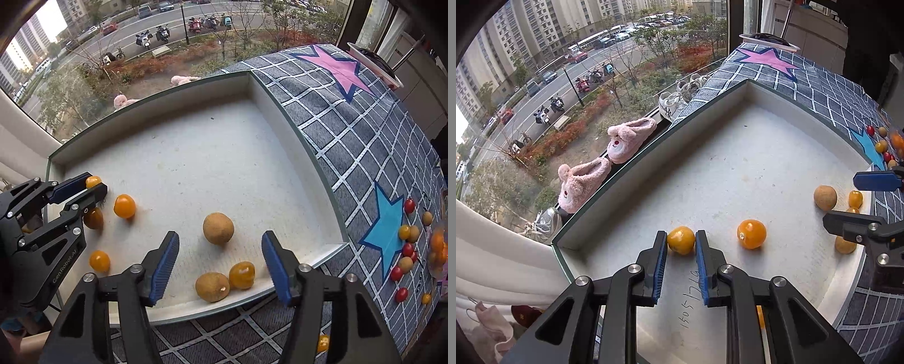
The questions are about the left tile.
Prompt: Would the brown longan at (219,228) make it through a 0.04 metres-wide passage? (Y/N)
Response: Y

